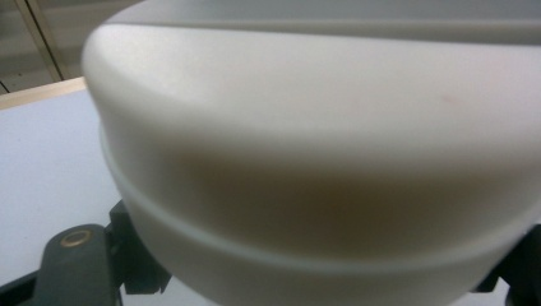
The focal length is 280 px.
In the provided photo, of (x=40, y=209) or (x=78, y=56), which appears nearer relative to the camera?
(x=40, y=209)

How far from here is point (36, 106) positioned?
293 millimetres

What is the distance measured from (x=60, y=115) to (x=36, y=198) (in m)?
0.123

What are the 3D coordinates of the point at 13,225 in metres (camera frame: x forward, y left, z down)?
(0.176, 0.164, 0.046)

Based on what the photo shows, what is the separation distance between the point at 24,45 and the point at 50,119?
1165mm

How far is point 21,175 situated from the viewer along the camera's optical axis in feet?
0.695

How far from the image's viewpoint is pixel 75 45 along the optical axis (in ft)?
4.004

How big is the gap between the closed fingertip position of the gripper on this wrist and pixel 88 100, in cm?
29.8

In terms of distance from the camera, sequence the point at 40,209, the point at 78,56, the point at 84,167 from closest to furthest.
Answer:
the point at 40,209 → the point at 84,167 → the point at 78,56

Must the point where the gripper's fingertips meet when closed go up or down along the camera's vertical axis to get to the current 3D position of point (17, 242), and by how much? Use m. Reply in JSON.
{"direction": "down", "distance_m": 0.047}

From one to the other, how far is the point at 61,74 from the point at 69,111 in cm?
121.0

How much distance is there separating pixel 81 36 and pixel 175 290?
146.5cm

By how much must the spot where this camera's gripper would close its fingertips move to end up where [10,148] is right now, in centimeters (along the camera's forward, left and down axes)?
(12.3, 23.3, -1.2)

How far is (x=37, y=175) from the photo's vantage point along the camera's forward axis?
0.213 metres

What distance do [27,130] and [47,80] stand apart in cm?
122.0

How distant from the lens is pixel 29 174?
213 mm

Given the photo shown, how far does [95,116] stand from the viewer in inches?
11.13

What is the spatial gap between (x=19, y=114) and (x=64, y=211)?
170 mm

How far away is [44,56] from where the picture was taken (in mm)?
1138

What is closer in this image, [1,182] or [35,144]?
[1,182]

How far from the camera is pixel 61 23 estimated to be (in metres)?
1.153

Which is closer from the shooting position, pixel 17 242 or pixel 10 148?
pixel 17 242

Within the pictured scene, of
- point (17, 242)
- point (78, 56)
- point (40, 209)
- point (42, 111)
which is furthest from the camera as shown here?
point (78, 56)

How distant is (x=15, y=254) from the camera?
0.160 m

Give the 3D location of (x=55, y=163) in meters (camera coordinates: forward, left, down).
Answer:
(0.224, 0.175, 0.009)

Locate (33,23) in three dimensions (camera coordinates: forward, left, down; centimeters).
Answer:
(107.8, 92.8, -50.9)
